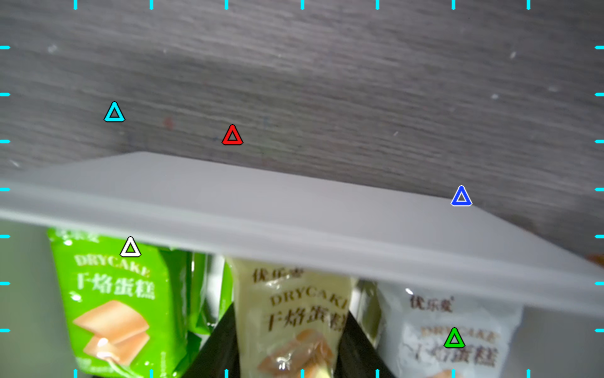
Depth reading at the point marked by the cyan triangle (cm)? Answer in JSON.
{"value_cm": 9.5}
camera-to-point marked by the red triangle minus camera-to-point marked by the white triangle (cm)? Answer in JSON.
{"value_cm": 2.4}
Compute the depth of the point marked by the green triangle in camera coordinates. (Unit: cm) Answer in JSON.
{"value_cm": 7.4}
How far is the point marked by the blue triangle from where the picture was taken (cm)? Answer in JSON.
{"value_cm": 9.6}
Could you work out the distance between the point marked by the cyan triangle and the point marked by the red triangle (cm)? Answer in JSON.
{"value_cm": 5.4}
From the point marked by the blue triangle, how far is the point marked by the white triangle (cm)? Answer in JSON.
{"value_cm": 13.3}
